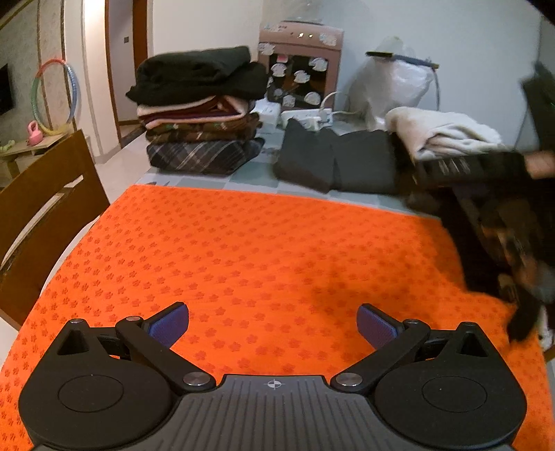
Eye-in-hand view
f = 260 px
The actual distance between the orange flower-print mat at x=243, y=250 and the point at x=288, y=410 is close to 32 cm.
Measured from the camera, the farther of the point at x=288, y=410 and the point at x=343, y=362 is the point at x=343, y=362.
Looking through the camera, the point at x=406, y=437 is about 4 cm away.
Seen from the camera, the checked tabletop at x=253, y=177 lies at a depth of 51 cm.
